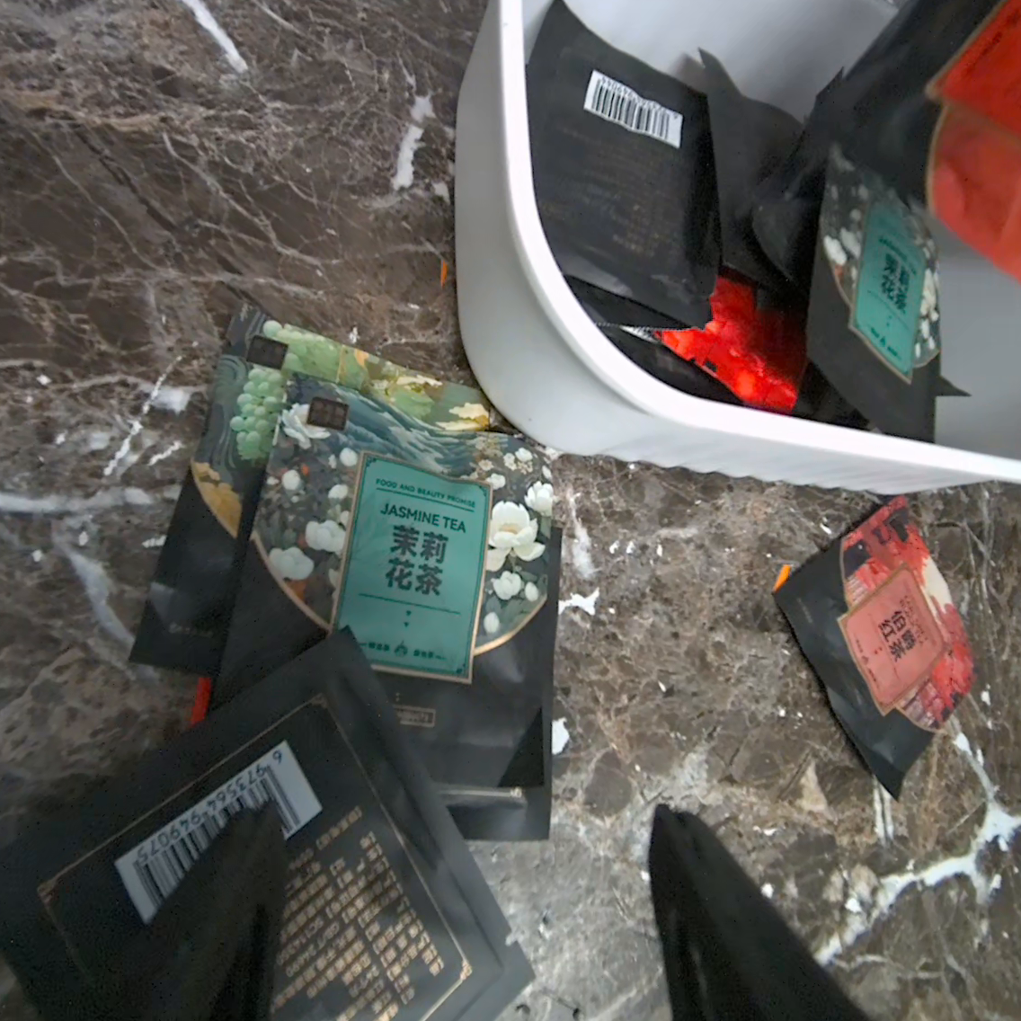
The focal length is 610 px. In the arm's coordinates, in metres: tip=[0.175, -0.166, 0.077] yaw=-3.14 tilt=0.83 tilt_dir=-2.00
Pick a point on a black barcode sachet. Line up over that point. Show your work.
Black barcode sachet: pixel (371, 915)
Going straight down, the gripper lands at: (397, 789)
Gap right in the image ≈ -0.004 m
Gap up in the image ≈ -0.023 m
Image right, in the arm's axes = (cos(yaw), sin(yaw)) = (cos(-3.14), sin(-3.14)) = (-1.000, -0.002)
Image up, in the arm's axes = (-sin(yaw), cos(yaw)) = (0.002, -1.000)
Move = gap right × image right + gap up × image up = -0.004 × (-1.000, -0.002) + (-0.023) × (0.002, -1.000) = (0.004, 0.023) m
Target = tip + move = (0.175, -0.166) + (0.004, 0.023) = (0.179, -0.143) m
Distance to move = √(0.004² + 0.023²) = 0.023 m
Lined up to begin with (within 0.02 m)? 0.023 ≥ 0.02, so no
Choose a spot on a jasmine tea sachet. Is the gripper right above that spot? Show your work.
Jasmine tea sachet: pixel (414, 570)
Going straight down, the gripper lands at: (397, 789)
Gap right in the image ≈ 0.004 m
Gap up in the image ≈ 0.048 m
Image right, in the arm's axes = (cos(yaw), sin(yaw)) = (cos(-3.14), sin(-3.14)) = (-1.000, -0.002)
Image up, in the arm's axes = (-sin(yaw), cos(yaw)) = (0.002, -1.000)
Move = gap right × image right + gap up × image up = 0.004 × (-1.000, -0.002) + 0.048 × (0.002, -1.000) = (-0.004, -0.048) m
Target = tip + move = (0.175, -0.166) + (-0.004, -0.048) = (0.171, -0.214) m
Distance to move = √((-0.004)² + (-0.048)²) = 0.048 m
Lined up (within 0.02 m)? 0.048 ≥ 0.02, so no
